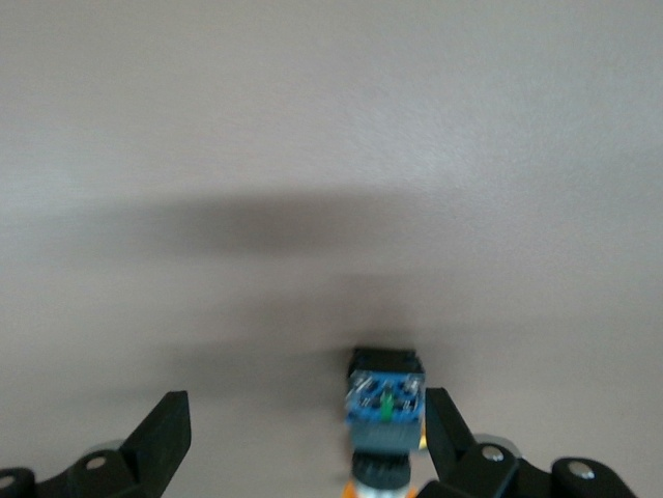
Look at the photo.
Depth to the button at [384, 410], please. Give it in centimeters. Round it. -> approximately 18 centimeters
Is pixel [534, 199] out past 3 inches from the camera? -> yes
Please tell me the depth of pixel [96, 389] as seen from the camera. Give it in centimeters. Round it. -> approximately 21 centimeters
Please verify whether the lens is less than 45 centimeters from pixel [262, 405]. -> yes
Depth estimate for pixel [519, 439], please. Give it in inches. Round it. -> approximately 8 inches
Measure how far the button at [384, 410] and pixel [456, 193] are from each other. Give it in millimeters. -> approximately 103 millimeters
